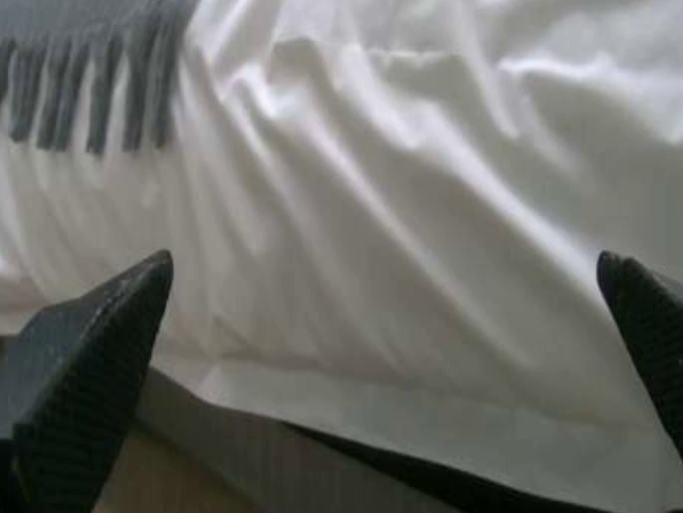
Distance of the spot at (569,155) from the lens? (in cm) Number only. 26.4
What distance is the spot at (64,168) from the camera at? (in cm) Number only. 51.2
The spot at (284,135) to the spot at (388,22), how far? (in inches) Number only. 3.7
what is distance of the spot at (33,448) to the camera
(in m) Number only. 0.071
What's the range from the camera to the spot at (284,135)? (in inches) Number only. 13.8
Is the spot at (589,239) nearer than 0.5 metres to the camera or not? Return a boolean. True
